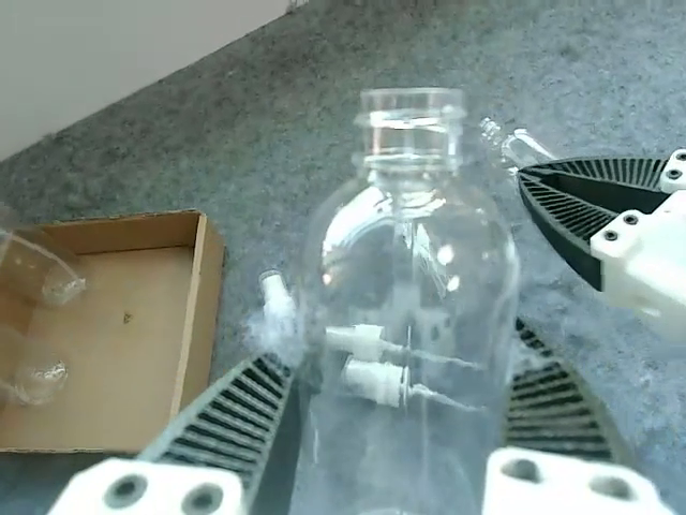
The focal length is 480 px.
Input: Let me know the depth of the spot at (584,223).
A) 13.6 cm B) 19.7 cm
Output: B) 19.7 cm
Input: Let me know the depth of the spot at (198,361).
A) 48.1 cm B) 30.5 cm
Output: B) 30.5 cm
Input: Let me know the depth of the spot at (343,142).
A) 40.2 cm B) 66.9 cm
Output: A) 40.2 cm
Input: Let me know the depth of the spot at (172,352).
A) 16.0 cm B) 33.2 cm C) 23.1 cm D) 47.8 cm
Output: B) 33.2 cm
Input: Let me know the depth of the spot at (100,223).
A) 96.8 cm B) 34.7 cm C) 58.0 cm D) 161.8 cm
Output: B) 34.7 cm
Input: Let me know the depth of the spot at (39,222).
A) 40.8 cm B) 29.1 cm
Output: A) 40.8 cm
